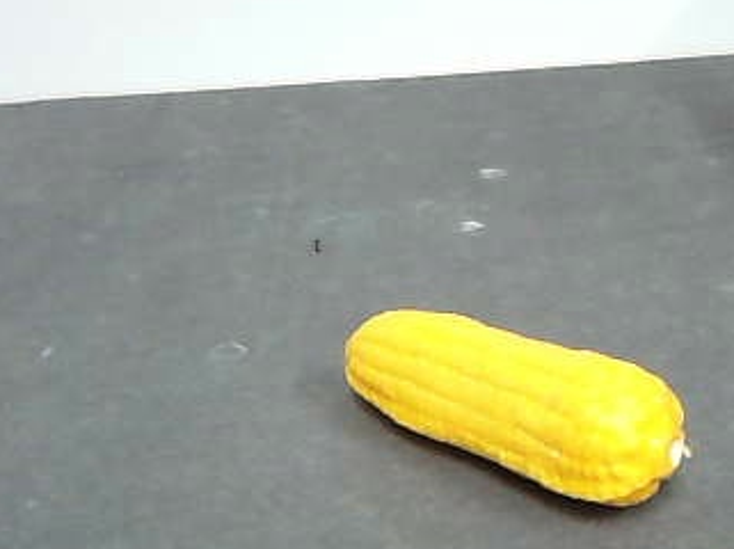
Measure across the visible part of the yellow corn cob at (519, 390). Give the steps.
Actual span ≈ 4.2 cm
Endpoints: (498, 463), (534, 340)
Span in the image = sqrt((534 - 498)^2 + (463 - 340)^2) = 128 px
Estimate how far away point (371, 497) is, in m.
0.34
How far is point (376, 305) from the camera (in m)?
0.45
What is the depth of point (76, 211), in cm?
54.8
